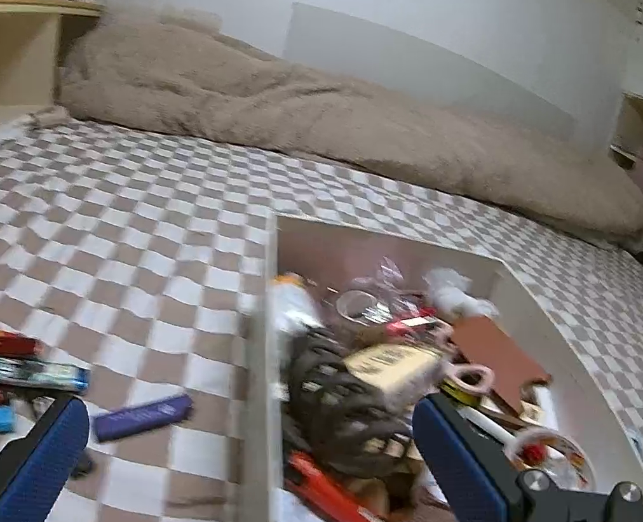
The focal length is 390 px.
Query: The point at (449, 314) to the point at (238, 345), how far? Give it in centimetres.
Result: Around 20.0 centimetres, point to point.
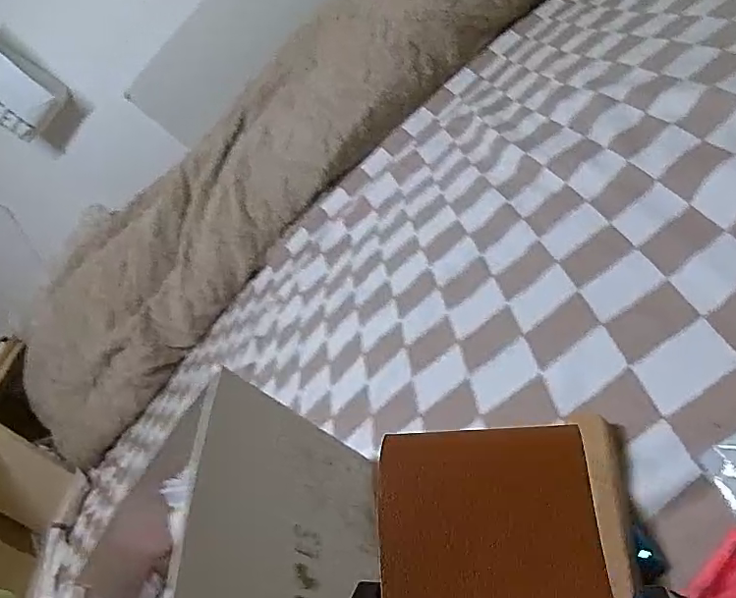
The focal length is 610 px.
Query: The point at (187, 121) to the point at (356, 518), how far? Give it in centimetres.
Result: Around 105.3 centimetres, point to point.
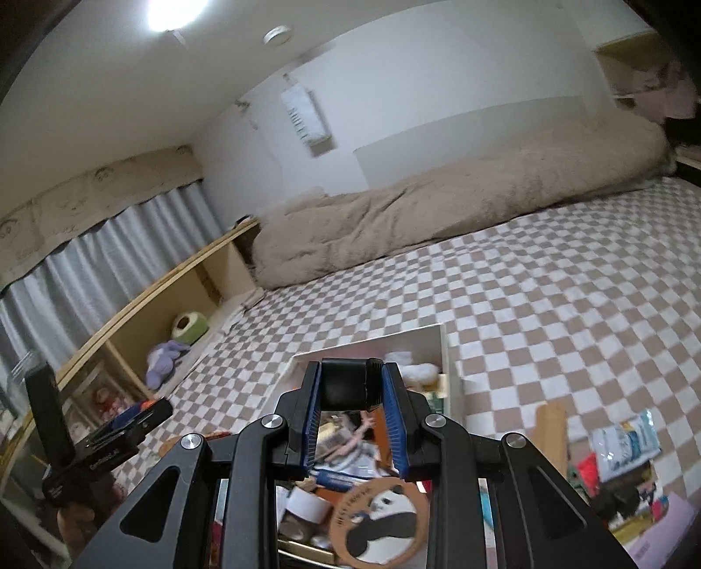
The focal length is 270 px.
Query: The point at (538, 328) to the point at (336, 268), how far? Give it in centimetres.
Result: Around 77.1 centimetres, point to point.
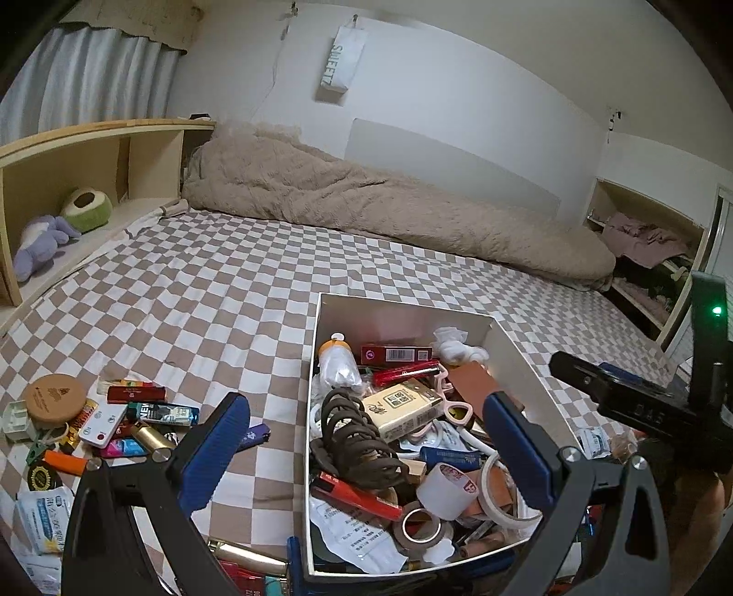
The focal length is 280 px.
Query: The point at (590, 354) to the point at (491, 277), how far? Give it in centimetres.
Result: Around 42.5 centimetres, point to point.
